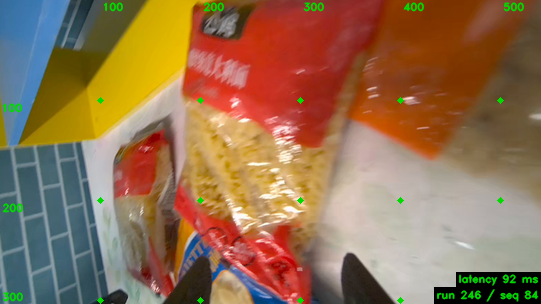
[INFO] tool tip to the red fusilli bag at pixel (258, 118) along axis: 78 millimetres
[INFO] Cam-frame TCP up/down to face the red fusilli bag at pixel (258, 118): Up
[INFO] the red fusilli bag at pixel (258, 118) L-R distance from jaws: Left: 7 millimetres
